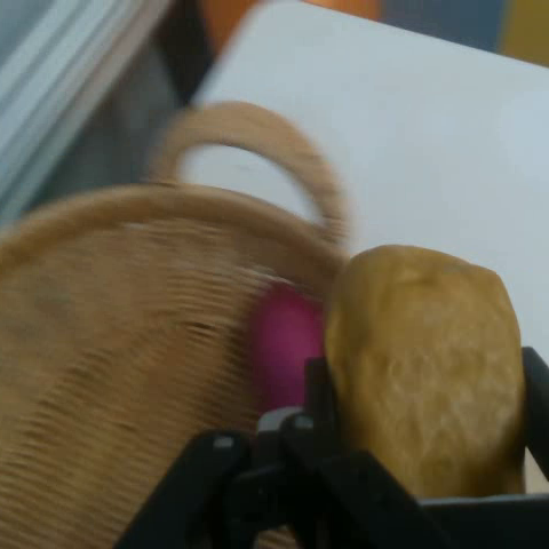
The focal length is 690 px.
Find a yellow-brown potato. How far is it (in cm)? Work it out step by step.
Location: (427, 367)
Opposite edges: (331, 371), (522, 371)
Apparent span = 522 - 331 = 191 px
Real span ~ 4.4 cm
Depth = focal length * real span / apparent span = 690 * 4.4 / 191 = 15.9 cm
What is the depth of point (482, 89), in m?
0.475
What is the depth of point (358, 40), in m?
0.501
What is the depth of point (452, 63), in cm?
48.7
